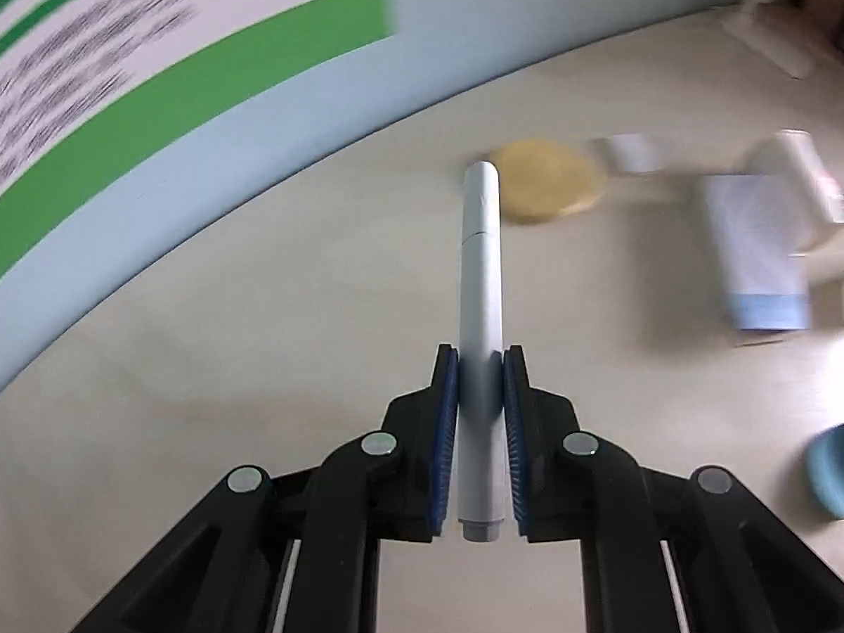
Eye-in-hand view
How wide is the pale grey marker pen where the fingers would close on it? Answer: For the pale grey marker pen, the width is 13 mm.
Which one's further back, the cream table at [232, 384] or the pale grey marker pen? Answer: In terms of distance to the camera, between the cream table and the pale grey marker pen the larger belongs to the cream table.
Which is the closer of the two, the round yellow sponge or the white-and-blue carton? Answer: Between the round yellow sponge and the white-and-blue carton, the one that comes first in depth is the white-and-blue carton.
